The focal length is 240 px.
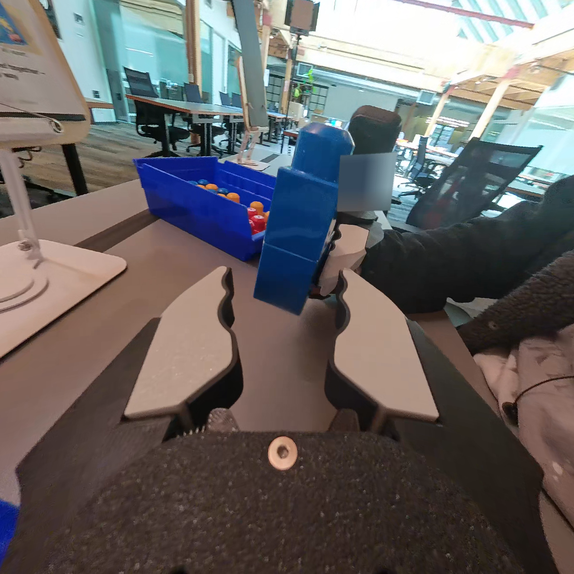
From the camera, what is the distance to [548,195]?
0.34 metres

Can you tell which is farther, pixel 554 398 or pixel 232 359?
pixel 554 398

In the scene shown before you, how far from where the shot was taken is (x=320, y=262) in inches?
5.95

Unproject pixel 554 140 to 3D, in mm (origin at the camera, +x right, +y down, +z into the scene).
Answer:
(5162, -2819, 4649)

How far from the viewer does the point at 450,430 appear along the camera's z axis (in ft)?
0.19

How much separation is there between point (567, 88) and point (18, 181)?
8.15m

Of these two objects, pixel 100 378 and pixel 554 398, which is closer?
pixel 100 378

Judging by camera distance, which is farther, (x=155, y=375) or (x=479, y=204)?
(x=479, y=204)

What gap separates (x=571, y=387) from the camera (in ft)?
0.74

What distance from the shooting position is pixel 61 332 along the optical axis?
250mm

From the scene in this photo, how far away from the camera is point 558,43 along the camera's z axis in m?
4.31

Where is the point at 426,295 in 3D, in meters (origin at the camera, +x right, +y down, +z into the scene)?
(0.224, 0.014, 0.386)

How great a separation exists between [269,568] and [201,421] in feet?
0.12

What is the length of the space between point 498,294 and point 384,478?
0.46 metres

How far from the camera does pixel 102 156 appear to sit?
3244 millimetres

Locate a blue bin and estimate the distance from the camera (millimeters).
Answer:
[198, 214], 423 millimeters

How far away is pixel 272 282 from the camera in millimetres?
140

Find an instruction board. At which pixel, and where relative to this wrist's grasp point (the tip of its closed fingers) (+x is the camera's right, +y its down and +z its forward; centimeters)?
(31, 77), offset (-25.9, -20.3, 10.1)

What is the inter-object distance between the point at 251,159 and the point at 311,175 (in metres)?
1.37
